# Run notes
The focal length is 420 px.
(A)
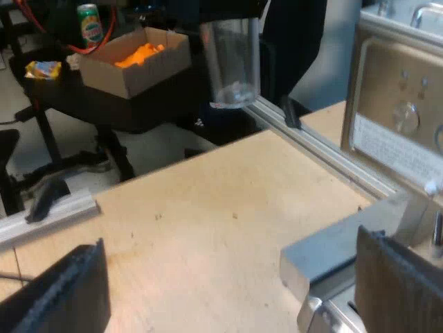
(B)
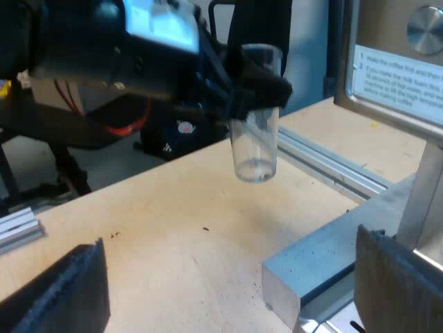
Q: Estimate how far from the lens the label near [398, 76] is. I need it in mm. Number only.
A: 191
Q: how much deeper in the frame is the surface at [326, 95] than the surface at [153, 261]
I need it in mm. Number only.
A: 562
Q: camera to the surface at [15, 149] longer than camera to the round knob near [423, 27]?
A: yes
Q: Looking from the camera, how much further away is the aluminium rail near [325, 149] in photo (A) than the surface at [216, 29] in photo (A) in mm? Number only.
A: 323
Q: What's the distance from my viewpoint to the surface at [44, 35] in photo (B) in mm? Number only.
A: 231
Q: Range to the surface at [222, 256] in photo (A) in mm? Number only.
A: 525
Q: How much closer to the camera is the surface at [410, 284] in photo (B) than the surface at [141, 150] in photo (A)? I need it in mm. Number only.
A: 1947
